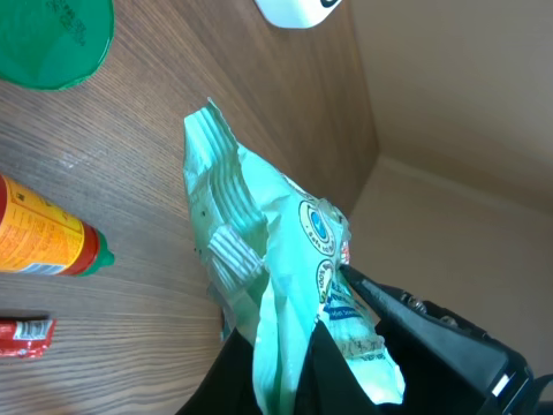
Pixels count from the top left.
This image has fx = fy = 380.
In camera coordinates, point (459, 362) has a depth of 15 cm.
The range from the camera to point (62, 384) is 36 cm.
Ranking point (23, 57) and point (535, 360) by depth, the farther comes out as point (535, 360).
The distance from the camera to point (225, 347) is 8 cm.
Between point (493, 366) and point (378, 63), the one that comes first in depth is point (493, 366).
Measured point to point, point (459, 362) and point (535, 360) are 87 cm apart.
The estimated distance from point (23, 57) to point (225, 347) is 15 cm.
